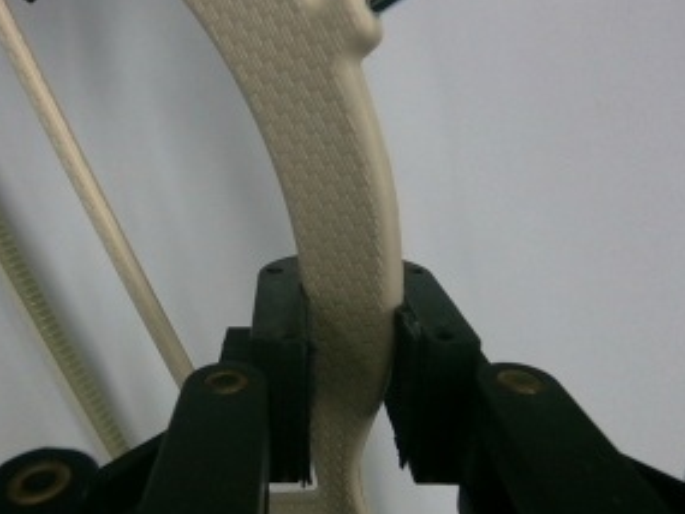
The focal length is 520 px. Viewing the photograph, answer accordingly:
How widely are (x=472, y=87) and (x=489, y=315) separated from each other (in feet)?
0.329

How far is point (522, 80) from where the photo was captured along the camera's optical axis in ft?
0.827

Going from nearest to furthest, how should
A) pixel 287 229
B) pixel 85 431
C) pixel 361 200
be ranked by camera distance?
pixel 361 200
pixel 85 431
pixel 287 229

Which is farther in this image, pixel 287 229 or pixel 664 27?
pixel 664 27

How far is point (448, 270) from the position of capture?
0.218 meters

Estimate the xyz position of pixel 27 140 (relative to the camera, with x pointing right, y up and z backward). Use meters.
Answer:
(-0.099, 0.037, -0.156)

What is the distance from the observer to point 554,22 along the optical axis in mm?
267

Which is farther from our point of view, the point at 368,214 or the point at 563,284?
the point at 563,284

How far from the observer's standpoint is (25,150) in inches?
6.12

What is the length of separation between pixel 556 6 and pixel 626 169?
0.288 ft

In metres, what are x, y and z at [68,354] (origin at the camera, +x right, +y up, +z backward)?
(-0.084, -0.030, -0.152)

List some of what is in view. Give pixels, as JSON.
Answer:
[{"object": "hanger", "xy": [323, 126]}]

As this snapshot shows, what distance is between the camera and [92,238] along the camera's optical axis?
0.161 metres

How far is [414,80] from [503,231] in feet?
0.247

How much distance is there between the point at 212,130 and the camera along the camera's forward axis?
183 mm

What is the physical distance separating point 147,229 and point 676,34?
0.306 meters

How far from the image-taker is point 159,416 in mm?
162

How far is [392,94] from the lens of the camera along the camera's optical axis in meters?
0.219
